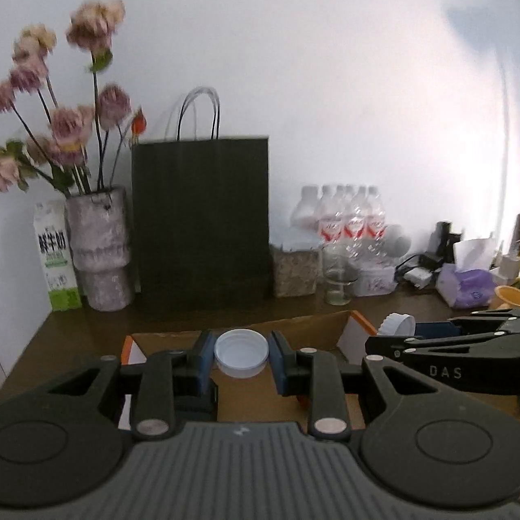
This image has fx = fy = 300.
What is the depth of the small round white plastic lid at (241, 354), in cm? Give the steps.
True size ~ 2.3 cm
Endpoints: (241, 328), (241, 379)
Size in pixels = 379 - 328 = 51 px
Depth = focal length * true size / size in pixels = 300 * 2.3 / 51 = 13.5 cm
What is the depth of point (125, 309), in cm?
59.5
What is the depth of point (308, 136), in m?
0.629
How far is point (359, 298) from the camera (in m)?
0.627
